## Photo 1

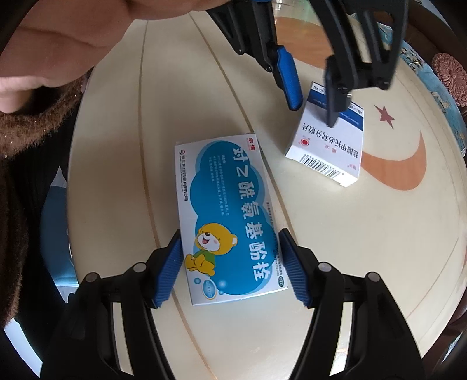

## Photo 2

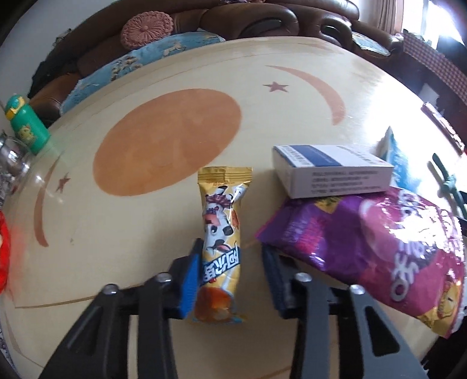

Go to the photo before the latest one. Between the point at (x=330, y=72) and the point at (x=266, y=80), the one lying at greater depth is the point at (x=266, y=80).
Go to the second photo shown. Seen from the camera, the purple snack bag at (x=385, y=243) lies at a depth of 7 centimeters.
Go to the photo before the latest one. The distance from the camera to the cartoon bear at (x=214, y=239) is 10 centimeters.
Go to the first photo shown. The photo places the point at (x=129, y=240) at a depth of 13 centimeters.
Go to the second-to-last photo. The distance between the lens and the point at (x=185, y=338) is 10 centimeters.
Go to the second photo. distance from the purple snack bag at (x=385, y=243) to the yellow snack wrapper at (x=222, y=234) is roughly 9 centimeters
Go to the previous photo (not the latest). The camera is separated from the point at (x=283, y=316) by 11 centimeters.
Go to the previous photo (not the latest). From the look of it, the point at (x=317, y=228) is 13 centimeters from the camera.
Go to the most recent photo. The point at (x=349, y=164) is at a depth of 10 centimeters.
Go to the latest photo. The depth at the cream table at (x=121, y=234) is 14 centimeters.
